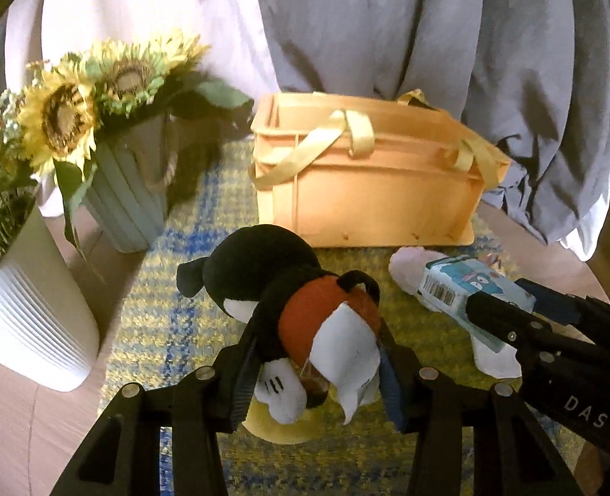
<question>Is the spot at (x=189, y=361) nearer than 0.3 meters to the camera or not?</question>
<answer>yep</answer>
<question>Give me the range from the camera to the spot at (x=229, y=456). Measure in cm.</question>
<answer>approximately 14.5 centimeters</answer>
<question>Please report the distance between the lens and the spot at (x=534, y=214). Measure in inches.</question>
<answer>approximately 15.0 inches</answer>
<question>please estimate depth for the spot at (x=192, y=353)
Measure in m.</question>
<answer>approximately 0.206 meters</answer>
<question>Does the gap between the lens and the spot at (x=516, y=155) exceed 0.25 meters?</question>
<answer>yep</answer>
